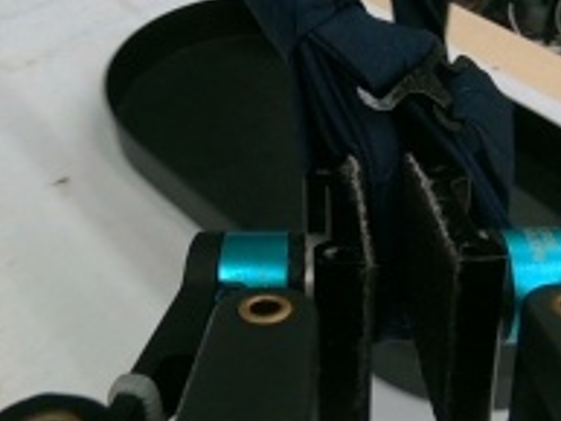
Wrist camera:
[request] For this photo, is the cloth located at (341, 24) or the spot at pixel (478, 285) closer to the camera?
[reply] The spot at pixel (478, 285).
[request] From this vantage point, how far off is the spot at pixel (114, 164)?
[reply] Roughly 13.0 inches.
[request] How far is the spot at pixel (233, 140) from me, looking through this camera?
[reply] Roughly 13.4 inches.
